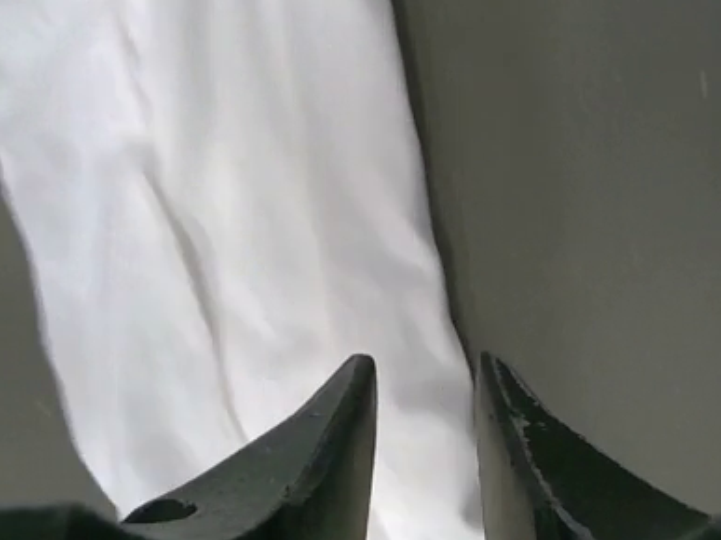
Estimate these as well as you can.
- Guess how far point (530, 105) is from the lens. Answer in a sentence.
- I'd estimate 23.7 cm.
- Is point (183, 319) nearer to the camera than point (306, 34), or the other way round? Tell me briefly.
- Going with point (306, 34).
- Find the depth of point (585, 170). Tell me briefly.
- Maybe 23.5 cm.
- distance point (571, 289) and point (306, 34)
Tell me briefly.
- Straight line: 12.8 cm.
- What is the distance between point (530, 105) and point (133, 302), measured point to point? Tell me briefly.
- Estimated: 18.5 cm.
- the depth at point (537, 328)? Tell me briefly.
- 25.7 cm, roughly.
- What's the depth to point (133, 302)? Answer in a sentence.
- Point (133, 302) sits about 32.0 cm away.
